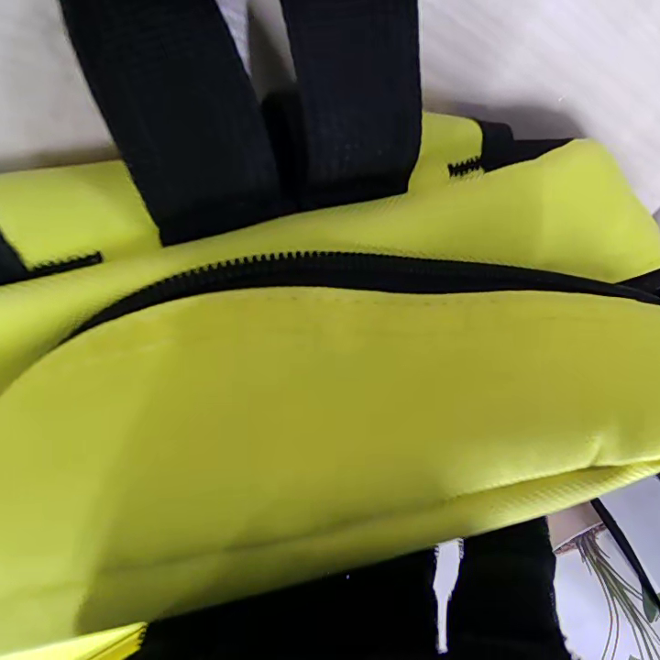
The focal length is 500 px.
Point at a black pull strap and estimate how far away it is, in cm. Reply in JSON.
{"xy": [152, 44], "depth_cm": 7.4}
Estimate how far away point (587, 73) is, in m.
0.138
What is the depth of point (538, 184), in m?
0.124
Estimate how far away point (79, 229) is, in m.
0.094
